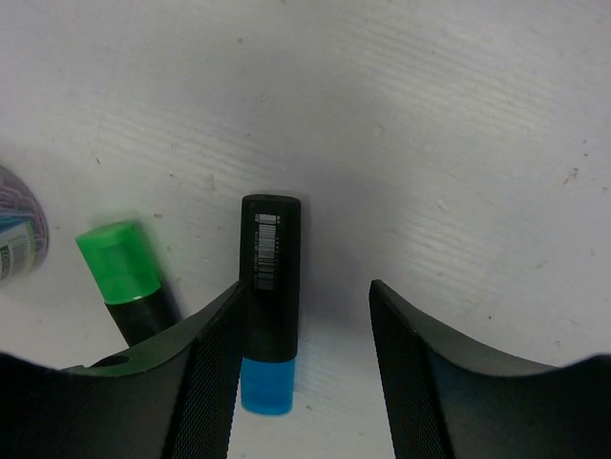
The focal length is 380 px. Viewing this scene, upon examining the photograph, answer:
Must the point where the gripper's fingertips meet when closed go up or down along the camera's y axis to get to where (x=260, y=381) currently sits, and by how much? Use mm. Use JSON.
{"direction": "down", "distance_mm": 49}

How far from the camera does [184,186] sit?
0.16 m

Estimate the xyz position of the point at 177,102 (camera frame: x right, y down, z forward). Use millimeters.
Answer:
(-54, -52, 147)

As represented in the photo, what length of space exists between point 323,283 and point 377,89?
0.276 ft

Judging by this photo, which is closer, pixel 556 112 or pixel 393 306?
pixel 393 306

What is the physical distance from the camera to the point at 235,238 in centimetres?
16.5

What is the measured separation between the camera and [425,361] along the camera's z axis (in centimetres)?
8.0

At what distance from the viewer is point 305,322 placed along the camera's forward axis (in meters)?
0.18

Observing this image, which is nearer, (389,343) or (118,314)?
(389,343)

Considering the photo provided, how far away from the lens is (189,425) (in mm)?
80

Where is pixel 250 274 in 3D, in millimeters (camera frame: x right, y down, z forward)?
(-26, 16, 156)

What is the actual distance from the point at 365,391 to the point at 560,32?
0.563ft

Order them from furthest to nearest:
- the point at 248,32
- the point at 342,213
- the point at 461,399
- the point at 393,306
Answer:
1. the point at 342,213
2. the point at 248,32
3. the point at 393,306
4. the point at 461,399

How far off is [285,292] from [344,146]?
2.50 inches

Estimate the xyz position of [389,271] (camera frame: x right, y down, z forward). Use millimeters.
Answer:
(34, 16, 165)

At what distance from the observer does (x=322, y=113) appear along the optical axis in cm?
14.4

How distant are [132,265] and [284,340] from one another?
7.3 cm

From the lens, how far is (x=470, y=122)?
5.55 inches

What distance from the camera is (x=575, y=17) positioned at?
0.414 feet

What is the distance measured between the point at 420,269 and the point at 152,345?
0.12 metres

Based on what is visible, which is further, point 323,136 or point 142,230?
point 142,230

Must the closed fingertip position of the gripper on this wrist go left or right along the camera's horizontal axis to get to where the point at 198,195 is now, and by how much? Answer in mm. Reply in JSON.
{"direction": "left", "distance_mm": 48}

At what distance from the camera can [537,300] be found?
0.16 metres

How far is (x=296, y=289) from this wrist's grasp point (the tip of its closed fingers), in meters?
0.01

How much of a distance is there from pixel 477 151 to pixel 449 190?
0.02 m

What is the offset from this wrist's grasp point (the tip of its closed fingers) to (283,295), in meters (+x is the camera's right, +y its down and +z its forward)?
(-0.011, 0.007, 0.008)

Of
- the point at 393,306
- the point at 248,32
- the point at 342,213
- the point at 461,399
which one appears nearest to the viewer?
the point at 461,399
